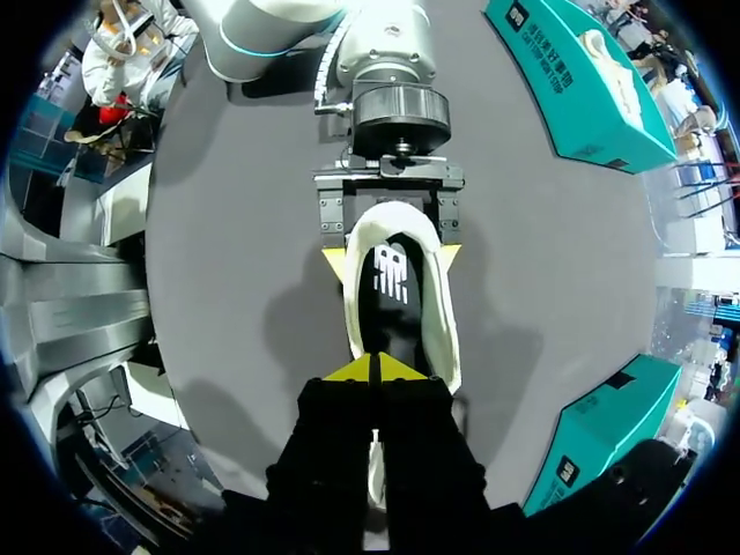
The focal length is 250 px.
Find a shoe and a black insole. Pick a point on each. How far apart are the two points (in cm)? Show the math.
Shoe: pixel (399, 315), depth ≈ 21.5 cm
Black insole: pixel (391, 280), depth ≈ 20.9 cm
Difference in the image plane ≈ 3.2 cm
Depth difference = 21.5 - 20.9 = 0.6 cm
Total distance = √(difference in the image plane² + depth difference²) = √(3.2² + 0.6²) = 3.3 cm
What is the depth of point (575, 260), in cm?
25.8
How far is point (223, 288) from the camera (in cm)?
24.8
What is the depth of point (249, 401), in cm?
24.9
